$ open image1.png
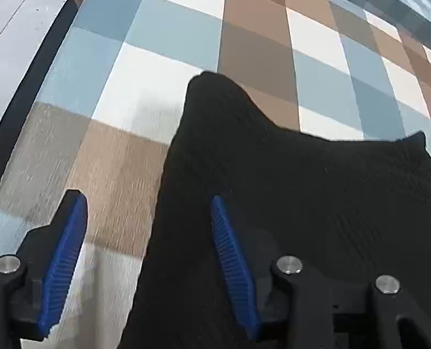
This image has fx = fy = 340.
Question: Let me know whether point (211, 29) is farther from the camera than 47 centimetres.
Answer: No

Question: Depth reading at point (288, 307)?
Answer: 7.7 centimetres

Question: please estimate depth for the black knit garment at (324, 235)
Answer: 19.8 centimetres

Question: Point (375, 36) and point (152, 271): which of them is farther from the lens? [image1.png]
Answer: Point (375, 36)

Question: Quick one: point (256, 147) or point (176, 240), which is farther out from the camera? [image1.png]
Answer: Point (256, 147)

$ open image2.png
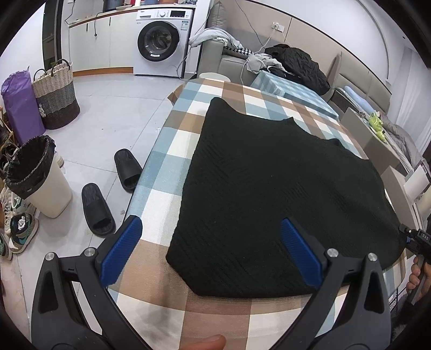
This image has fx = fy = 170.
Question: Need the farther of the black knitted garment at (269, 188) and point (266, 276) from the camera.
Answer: The black knitted garment at (269, 188)

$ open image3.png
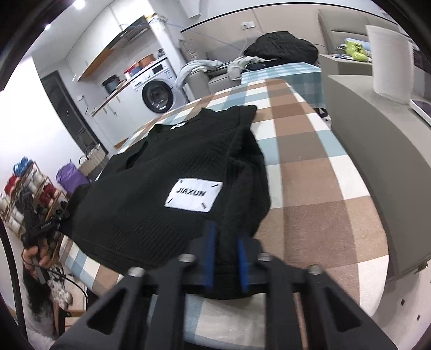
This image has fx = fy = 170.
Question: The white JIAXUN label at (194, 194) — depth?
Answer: 19.0 centimetres

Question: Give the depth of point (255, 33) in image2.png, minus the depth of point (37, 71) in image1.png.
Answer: 93.6 centimetres

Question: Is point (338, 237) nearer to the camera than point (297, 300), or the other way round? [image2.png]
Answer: Point (297, 300)

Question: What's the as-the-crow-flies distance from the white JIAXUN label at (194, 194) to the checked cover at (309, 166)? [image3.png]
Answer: 14.1 centimetres

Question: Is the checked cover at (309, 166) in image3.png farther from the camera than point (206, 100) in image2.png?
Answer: No

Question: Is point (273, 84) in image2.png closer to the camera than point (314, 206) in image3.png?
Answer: No

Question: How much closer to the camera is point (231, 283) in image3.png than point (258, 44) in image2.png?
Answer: 171.4 centimetres

